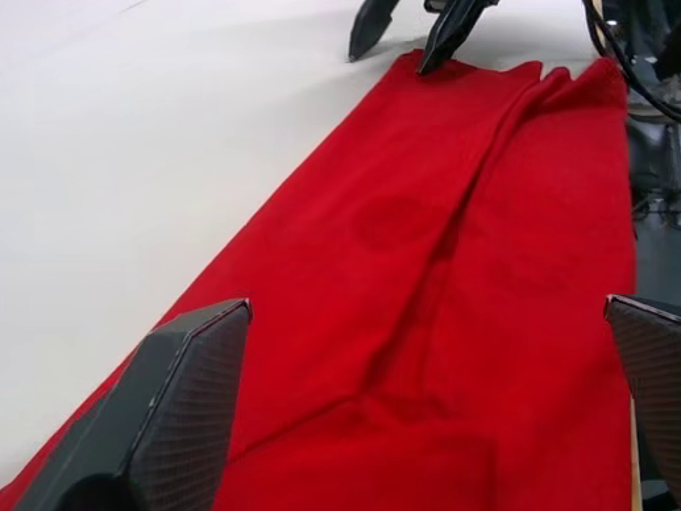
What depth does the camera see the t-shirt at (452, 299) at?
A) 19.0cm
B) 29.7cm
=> A) 19.0cm
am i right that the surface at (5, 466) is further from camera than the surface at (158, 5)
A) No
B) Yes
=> A) No
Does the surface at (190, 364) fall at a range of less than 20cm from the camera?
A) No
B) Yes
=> B) Yes
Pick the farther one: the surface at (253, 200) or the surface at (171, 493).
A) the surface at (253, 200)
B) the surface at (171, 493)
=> A) the surface at (253, 200)
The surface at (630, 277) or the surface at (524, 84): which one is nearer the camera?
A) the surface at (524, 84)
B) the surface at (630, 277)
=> B) the surface at (630, 277)
